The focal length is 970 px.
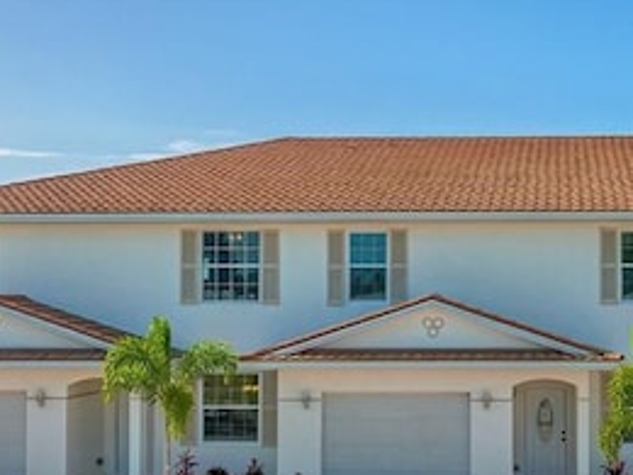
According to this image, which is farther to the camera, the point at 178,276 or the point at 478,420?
the point at 178,276

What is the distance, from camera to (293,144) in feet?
94.4

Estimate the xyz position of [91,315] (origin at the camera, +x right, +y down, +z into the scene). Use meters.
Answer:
(-5.06, 1.80, 23.76)

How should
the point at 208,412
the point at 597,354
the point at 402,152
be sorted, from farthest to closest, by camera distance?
the point at 402,152 > the point at 208,412 > the point at 597,354

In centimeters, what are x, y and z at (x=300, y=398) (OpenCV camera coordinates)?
(-26, 332, 2045)

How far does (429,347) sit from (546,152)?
8.48 metres

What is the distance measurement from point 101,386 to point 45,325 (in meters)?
1.98

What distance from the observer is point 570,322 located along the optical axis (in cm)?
2108

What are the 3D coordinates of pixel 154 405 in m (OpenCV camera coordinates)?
(-3.37, 3.62, 21.92)

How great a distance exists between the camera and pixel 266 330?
891 inches

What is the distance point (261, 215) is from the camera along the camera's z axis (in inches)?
879

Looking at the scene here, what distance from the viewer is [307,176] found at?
982 inches

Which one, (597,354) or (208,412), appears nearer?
(597,354)

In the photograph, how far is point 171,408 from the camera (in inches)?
736

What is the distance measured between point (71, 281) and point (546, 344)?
11271 millimetres

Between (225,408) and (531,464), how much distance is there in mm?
6934

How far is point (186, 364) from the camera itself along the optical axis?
63.2ft

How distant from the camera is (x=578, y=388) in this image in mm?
19155

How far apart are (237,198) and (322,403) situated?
5553 millimetres

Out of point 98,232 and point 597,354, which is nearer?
point 597,354

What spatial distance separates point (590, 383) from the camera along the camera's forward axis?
20015 mm

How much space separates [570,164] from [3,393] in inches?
563

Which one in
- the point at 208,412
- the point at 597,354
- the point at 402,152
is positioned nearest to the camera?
the point at 597,354
